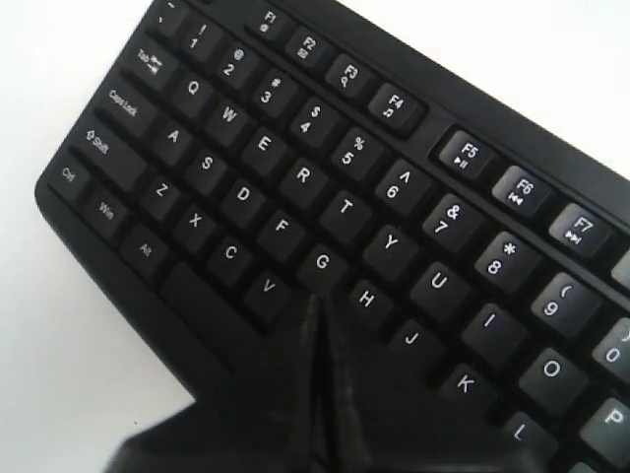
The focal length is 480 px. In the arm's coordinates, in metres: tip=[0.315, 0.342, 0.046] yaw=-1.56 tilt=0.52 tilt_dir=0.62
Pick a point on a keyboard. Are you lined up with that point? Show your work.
Keyboard: at (296, 177)
Going straight down, the gripper lands at: (354, 328)
Error right in the image ~ -0.021 m
Error up in the image ~ 0.050 m
Image right, in the arm's axes = (cos(yaw), sin(yaw)) = (cos(-1.56), sin(-1.56)) = (0.011, -1.000)
Image up, in the arm's axes = (-sin(yaw), cos(yaw)) = (1.000, 0.011)
Move = error right * image right + error up * image up = -0.021 * (0.011, -1.000) + 0.050 * (1.000, 0.011) = (0.050, 0.022) m
Goal = tip + move = (0.315, 0.342) + (0.050, 0.022) = (0.365, 0.364) m
Distance to move = sqrt(0.050**2 + 0.022**2) = 0.055 m
Lined up (within 0.02 m)? 0.055 >= 0.02, so no
